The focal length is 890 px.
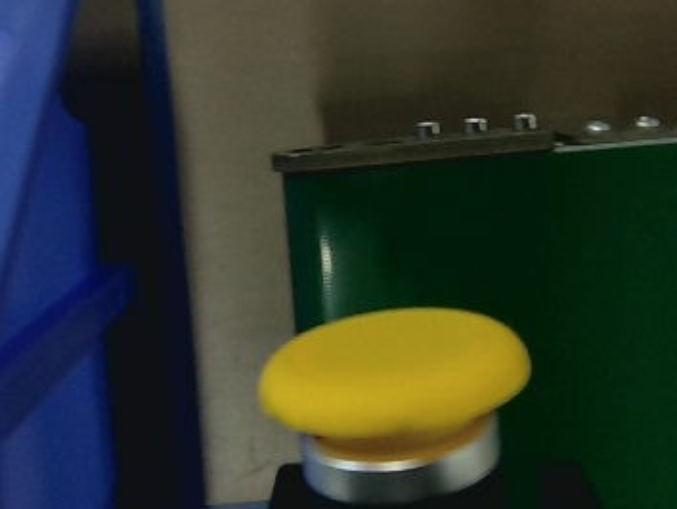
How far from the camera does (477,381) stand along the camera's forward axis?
130 mm

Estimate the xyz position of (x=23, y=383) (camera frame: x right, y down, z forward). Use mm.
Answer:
(-84, 34, 242)

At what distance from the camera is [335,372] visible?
0.13 meters

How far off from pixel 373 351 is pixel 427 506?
25mm

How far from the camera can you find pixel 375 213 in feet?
0.81

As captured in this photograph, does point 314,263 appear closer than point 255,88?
Yes

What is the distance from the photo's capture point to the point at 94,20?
30.9 cm

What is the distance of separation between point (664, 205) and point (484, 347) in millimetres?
137

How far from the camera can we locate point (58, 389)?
27.7 cm

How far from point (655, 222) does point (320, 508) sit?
0.16 meters

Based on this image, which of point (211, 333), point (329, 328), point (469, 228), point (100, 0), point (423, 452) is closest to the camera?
point (423, 452)

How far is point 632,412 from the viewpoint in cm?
26.3

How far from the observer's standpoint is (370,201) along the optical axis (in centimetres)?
24.8

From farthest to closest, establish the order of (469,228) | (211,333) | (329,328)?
(211,333)
(469,228)
(329,328)

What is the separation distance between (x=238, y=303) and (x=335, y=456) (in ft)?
0.67

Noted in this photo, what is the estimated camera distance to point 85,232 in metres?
0.31

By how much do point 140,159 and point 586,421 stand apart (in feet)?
0.57

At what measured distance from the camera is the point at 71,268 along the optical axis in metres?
0.30

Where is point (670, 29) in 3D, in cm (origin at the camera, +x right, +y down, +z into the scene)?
(12.0, -8.1, 31.3)

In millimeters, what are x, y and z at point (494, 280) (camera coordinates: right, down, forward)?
(45, 7, 253)

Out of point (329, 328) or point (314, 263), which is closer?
point (329, 328)

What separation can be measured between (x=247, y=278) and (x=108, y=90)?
0.274 ft

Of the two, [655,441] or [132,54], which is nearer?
[655,441]
